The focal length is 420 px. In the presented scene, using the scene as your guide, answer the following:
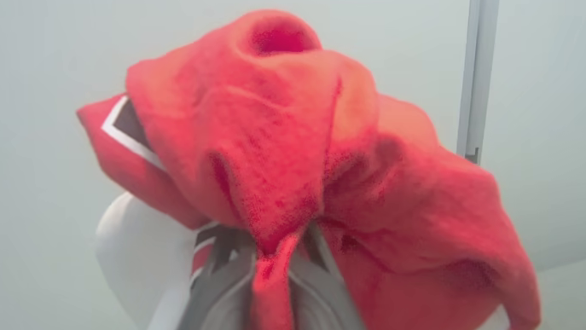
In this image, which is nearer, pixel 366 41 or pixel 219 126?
pixel 219 126

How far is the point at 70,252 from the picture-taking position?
1.814 ft

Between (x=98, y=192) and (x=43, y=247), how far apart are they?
10.1cm

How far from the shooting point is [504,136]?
809 mm

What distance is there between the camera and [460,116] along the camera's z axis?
79.2cm

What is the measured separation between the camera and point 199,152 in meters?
0.09

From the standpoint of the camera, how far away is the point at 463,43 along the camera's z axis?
0.75 metres

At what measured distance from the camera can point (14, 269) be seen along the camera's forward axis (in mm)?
527

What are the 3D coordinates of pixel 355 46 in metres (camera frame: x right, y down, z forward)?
(0.098, -0.189, 0.665)

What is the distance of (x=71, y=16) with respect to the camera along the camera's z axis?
480 millimetres

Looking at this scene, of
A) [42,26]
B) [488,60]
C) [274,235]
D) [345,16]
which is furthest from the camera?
[488,60]

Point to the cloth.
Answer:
[309,193]

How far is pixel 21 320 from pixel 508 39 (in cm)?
89.7

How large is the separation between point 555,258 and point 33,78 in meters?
1.08

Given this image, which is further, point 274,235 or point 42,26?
point 42,26

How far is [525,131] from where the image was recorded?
32.41 inches

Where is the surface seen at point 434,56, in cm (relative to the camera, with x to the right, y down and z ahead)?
(24.9, -19.2, 74.4)

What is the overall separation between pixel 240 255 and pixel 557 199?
1025 mm
